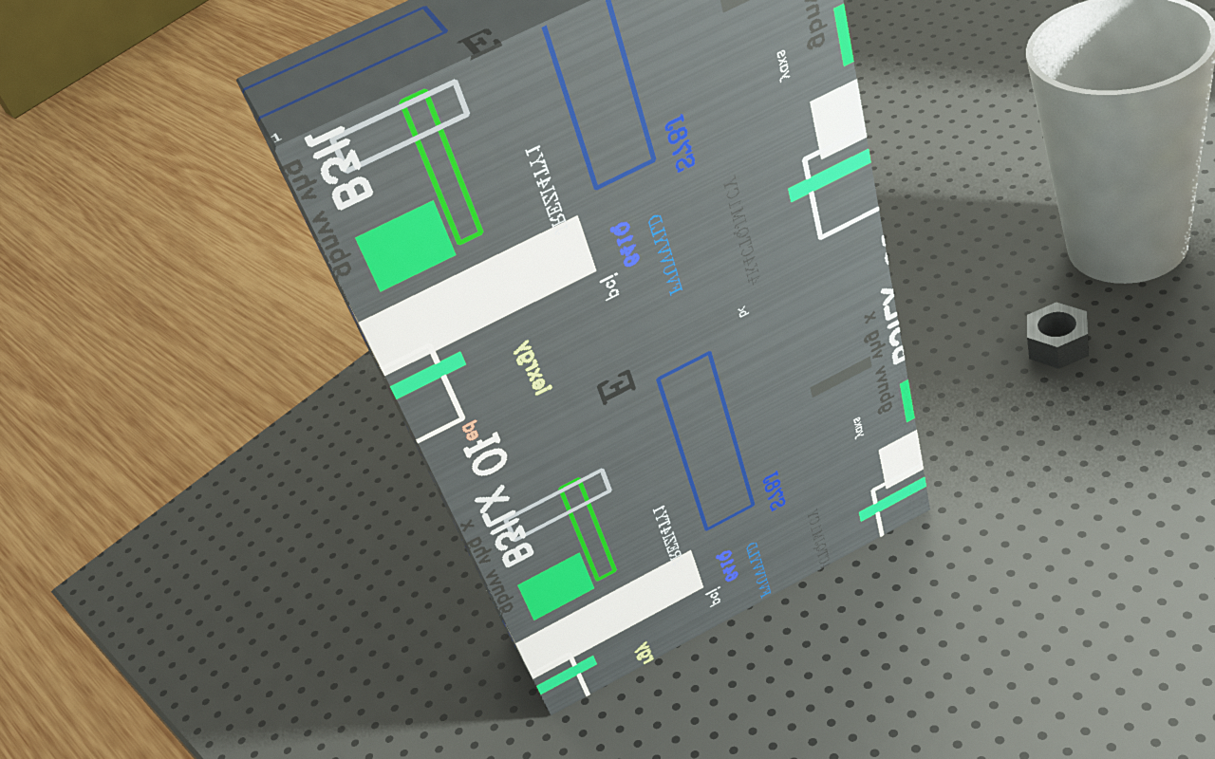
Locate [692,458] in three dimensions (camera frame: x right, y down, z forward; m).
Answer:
(0.031, 0.029, 0.553)

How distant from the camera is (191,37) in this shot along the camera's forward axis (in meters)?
3.155

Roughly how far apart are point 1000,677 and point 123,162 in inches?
100.70

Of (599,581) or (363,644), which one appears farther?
(363,644)

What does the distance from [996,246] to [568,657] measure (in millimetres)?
309

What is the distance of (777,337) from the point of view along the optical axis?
537 millimetres

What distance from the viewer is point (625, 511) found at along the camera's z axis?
21.79 inches

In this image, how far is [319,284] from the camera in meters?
2.374

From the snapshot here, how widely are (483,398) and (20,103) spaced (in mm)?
2888

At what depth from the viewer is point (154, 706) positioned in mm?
661

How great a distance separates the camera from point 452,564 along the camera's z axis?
2.215ft

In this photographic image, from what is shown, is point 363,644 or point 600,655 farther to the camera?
point 363,644

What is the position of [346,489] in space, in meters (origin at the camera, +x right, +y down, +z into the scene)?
(-0.127, 0.053, 0.730)

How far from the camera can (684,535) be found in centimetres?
57.4

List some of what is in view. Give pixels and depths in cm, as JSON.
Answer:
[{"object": "nut", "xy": [1055, 324], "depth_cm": 67.9}]

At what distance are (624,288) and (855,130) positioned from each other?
0.093m

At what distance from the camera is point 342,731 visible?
622 millimetres

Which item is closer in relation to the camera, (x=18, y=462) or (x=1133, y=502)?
(x=1133, y=502)
